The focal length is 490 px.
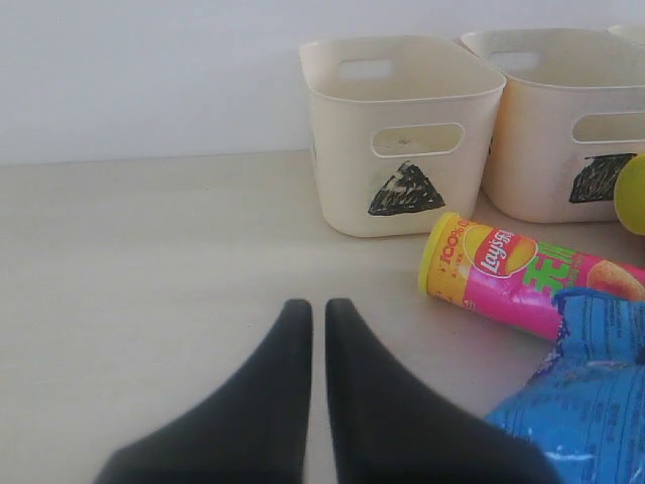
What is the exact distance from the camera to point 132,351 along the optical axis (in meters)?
0.372

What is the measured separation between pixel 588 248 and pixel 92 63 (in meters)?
0.588

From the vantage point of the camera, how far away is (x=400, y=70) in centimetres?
63.5

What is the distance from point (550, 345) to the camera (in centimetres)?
36.6

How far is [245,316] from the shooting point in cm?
40.0

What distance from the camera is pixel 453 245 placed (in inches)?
14.23

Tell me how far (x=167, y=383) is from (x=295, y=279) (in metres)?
0.140

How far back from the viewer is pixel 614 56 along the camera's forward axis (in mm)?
563

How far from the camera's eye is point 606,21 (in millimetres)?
632

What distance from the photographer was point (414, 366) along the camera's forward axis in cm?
35.2

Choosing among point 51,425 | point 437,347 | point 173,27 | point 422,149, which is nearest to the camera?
point 51,425

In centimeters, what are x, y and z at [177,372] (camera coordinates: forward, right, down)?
(35.3, -10.1, 10.8)

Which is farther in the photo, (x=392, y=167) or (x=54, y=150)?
(x=54, y=150)

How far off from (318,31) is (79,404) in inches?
18.78

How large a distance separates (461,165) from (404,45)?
0.237 meters

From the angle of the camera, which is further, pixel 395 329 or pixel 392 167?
pixel 392 167

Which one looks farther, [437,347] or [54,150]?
[54,150]

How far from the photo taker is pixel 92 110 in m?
0.642

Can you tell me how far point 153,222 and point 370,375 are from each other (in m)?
0.490

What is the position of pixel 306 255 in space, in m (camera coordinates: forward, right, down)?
(0.472, -0.013, 0.034)

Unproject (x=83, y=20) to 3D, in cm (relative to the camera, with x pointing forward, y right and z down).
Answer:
(58.4, -27.6, -23.1)

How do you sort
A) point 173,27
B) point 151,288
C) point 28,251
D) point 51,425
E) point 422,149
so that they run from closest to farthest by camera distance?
point 51,425, point 151,288, point 28,251, point 173,27, point 422,149

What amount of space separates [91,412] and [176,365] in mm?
60
